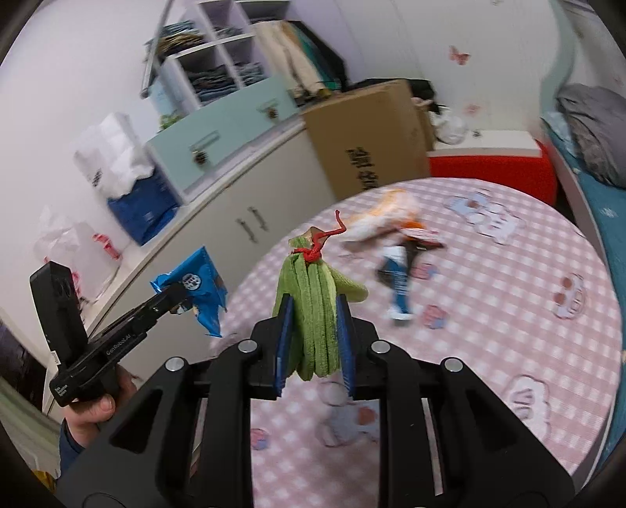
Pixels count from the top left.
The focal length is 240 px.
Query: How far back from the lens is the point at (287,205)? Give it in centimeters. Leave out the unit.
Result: 105.1
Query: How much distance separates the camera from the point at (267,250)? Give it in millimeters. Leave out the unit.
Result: 987
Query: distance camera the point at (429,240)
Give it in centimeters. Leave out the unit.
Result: 29.6
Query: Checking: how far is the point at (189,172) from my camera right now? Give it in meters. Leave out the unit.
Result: 0.790
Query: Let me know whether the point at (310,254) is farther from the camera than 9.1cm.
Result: Yep
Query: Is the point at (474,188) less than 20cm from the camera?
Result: Nope
